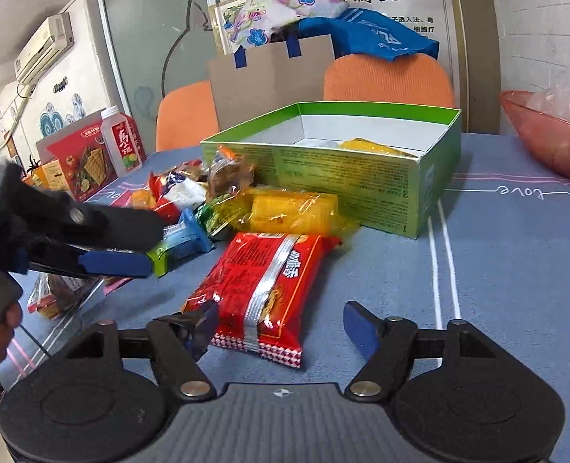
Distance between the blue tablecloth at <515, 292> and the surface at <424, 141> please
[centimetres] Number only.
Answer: 25.7
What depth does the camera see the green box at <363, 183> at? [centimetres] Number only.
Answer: 21.9
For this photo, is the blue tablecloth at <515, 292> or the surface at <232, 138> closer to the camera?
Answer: blue tablecloth at <515, 292>
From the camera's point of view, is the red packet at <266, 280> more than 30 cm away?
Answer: no
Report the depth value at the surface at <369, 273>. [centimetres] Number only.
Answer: 19.7
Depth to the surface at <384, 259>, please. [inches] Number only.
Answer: 8.1
